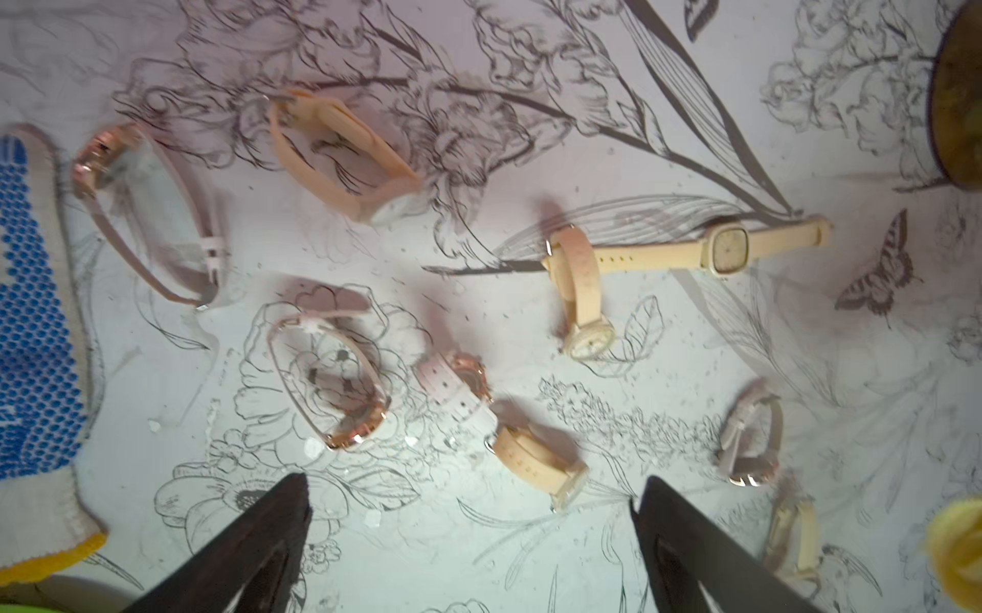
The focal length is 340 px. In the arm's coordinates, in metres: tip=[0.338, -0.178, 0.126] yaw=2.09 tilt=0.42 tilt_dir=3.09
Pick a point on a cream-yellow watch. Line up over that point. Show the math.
Cream-yellow watch: at (571, 260)
Spot straight below the gripper: (443, 405)
Offset right in the picture ≈ 0.070 m
Offset up in the picture ≈ 0.059 m
Picture right, in the arm's axes = (cos(yaw), sin(yaw)) = (cos(2.09), sin(2.09)) = (-0.496, 0.868)
Picture up, in the arm's axes = (-sin(yaw), cos(yaw)) = (-0.868, -0.496)
Move = offset right × picture right + offset up × picture up = 0.070 × (-0.496, 0.868) + 0.059 × (-0.868, -0.496) = (-0.086, 0.031) m
New position = tip + move = (0.338, -0.178) + (-0.086, 0.031) = (0.252, -0.147) m
Length of the move = √((-0.086)² + 0.031²) = 0.091 m
Lined up before the move (within 0.02 m)? 0.091 ≥ 0.02, so no
